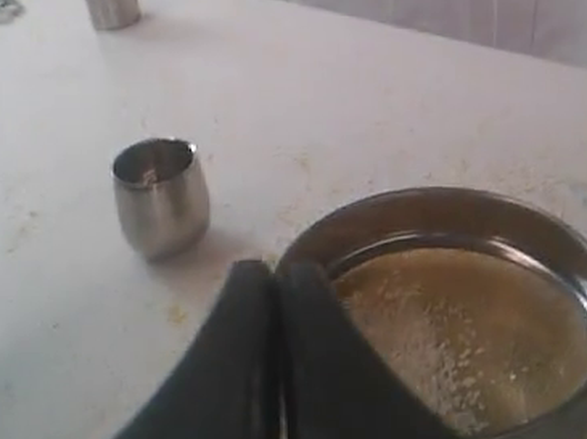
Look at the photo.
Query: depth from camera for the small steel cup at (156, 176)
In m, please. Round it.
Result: 0.62 meters.
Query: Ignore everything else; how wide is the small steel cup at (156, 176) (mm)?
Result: 66 millimeters.
